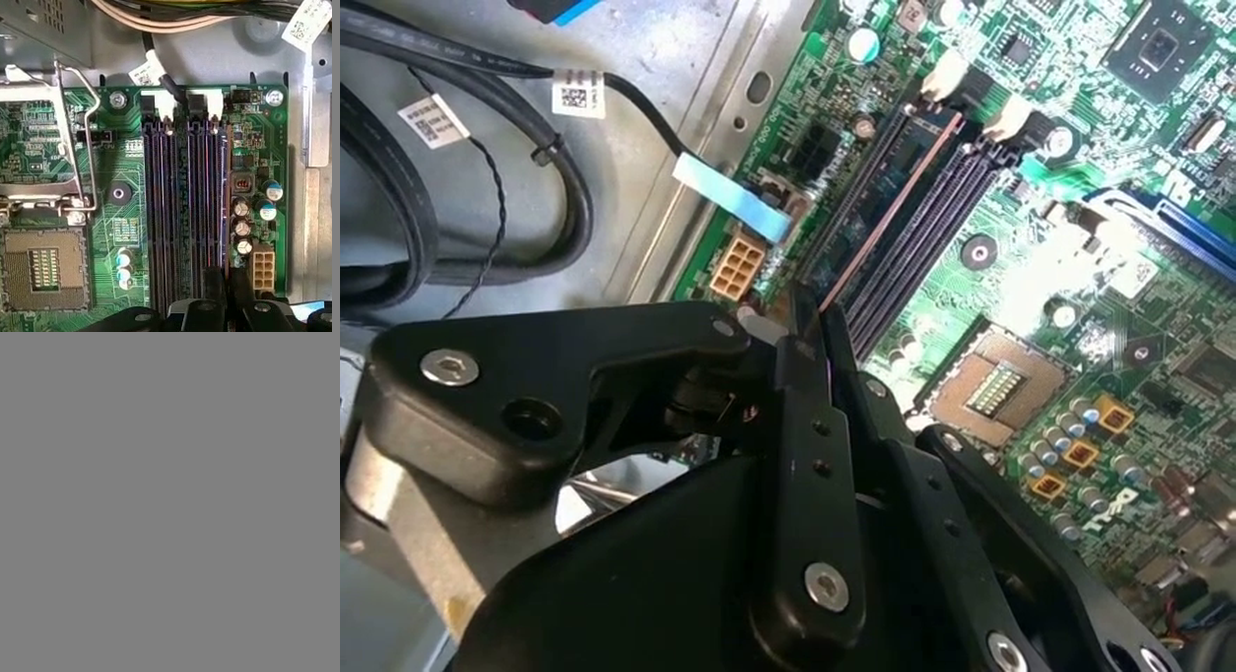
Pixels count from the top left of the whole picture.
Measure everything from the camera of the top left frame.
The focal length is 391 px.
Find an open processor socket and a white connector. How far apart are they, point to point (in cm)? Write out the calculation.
Open processor socket: pixel (41, 271), depth ≈ 18.9 cm
White connector: pixel (264, 269), depth ≈ 18.1 cm
Difference in the image plane ≈ 10.7 cm
Depth difference = 18.9 - 18.1 = 0.8 cm
Distance = √(difference in the image plane² + depth difference²) = √(10.7² + 0.8²) = 10.7 cm
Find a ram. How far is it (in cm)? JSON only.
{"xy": [225, 193], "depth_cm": 17.7}
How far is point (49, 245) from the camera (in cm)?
18.6
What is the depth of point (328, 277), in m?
0.210
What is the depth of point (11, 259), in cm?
18.6
